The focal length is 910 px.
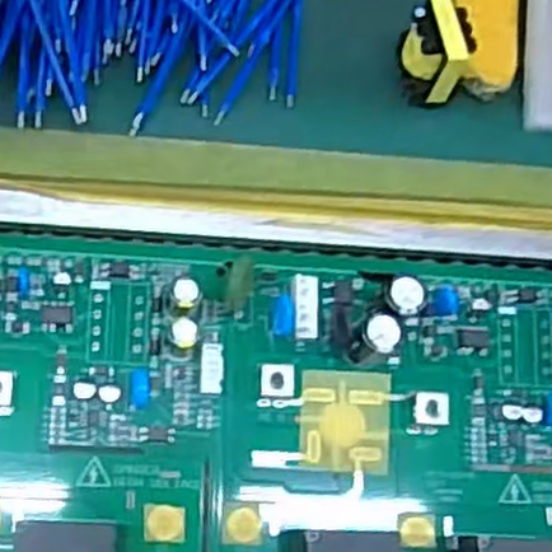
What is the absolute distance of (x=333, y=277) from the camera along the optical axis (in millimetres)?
292

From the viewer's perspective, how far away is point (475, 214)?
0.29 m

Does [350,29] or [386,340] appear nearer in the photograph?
[386,340]

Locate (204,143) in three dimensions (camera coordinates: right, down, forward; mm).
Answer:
(-22, -40, 280)

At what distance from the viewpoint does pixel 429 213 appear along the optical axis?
29.2 cm

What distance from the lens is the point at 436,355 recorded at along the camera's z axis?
29.1cm

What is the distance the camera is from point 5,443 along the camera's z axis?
0.26 metres

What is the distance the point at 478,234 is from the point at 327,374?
2.61 inches

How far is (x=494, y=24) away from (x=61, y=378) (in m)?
0.18

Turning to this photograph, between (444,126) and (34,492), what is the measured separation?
17.2 centimetres

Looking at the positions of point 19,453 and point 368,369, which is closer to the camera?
point 19,453

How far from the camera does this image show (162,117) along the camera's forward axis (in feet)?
0.92

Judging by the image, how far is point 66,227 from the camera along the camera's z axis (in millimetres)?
279

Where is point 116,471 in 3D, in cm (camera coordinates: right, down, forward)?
(-4.8, 5.8, 26.4)

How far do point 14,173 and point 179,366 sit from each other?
7.6 centimetres

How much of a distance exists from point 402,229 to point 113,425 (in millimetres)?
109

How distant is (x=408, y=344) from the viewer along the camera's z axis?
0.29 m

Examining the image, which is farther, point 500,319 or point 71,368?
point 500,319

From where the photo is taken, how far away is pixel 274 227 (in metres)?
0.29

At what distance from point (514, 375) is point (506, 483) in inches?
1.36

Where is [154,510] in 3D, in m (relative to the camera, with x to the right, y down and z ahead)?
(-0.036, 0.070, 0.262)
